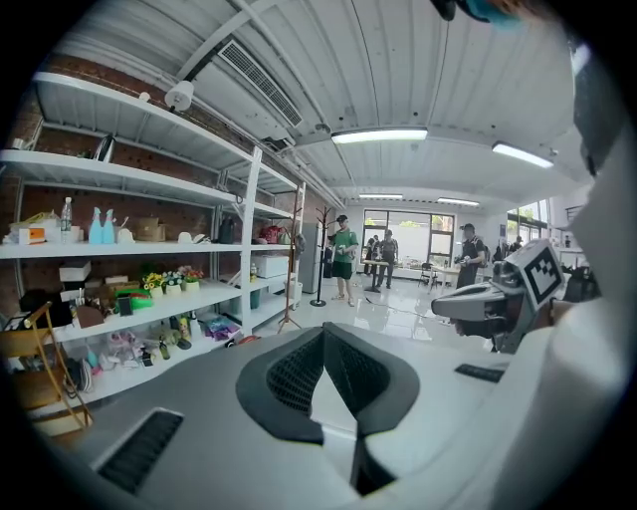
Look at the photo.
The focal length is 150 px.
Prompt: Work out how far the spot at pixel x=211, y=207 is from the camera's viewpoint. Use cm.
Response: I'd say 144 cm.

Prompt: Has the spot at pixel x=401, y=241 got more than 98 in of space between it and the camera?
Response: yes

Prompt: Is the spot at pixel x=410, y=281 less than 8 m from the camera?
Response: yes

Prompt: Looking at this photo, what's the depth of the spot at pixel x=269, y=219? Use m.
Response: That's 2.41 m.

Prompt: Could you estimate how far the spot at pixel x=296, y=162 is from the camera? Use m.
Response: The depth is 2.49 m.

